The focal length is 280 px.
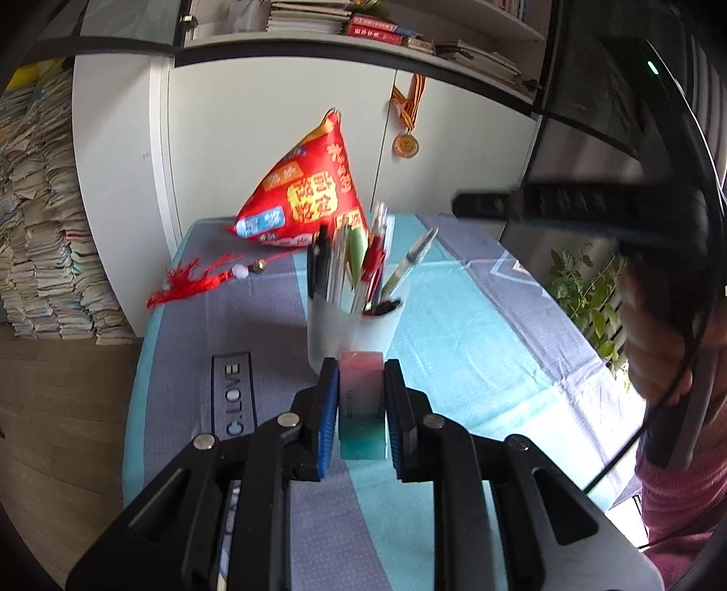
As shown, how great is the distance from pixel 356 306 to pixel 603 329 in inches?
29.11

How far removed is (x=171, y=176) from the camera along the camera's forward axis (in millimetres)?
493

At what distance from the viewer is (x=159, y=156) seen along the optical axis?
17.10 inches

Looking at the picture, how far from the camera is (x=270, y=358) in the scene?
0.246 m

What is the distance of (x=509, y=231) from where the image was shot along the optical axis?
95.2cm

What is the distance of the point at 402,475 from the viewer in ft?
0.217

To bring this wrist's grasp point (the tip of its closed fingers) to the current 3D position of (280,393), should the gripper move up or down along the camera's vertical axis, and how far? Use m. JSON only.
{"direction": "down", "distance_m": 0.047}

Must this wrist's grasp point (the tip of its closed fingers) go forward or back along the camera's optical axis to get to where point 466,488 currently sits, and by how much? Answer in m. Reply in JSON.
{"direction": "back", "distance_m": 0.081}

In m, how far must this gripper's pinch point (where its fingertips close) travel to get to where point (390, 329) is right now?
0.074

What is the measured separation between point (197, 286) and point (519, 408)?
38.0 cm

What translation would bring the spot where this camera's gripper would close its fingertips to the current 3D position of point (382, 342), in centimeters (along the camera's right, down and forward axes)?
(1.3, -0.1, 7.6)

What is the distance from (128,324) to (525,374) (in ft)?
3.557

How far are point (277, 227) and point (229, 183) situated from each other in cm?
38.1

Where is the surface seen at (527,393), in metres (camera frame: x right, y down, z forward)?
(0.176, 0.105, 0.251)

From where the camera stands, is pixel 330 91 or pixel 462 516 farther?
pixel 330 91

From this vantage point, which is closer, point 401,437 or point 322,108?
point 401,437

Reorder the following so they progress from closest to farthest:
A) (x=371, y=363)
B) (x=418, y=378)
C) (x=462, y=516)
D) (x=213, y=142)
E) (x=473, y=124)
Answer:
(x=462, y=516) → (x=371, y=363) → (x=418, y=378) → (x=213, y=142) → (x=473, y=124)

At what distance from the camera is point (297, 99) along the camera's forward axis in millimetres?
485

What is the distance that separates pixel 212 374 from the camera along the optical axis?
0.217 meters

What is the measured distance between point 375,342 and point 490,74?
0.949m

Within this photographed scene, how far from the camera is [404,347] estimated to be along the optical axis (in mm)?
283

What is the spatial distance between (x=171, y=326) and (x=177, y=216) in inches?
18.77

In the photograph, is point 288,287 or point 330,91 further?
point 330,91

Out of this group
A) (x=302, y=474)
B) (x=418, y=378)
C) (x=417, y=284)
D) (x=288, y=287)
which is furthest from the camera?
(x=417, y=284)

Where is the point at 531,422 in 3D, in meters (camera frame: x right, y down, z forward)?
(0.167, 0.127, 0.223)

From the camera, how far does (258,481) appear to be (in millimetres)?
52

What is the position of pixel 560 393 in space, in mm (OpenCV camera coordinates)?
(228, 113, 253)
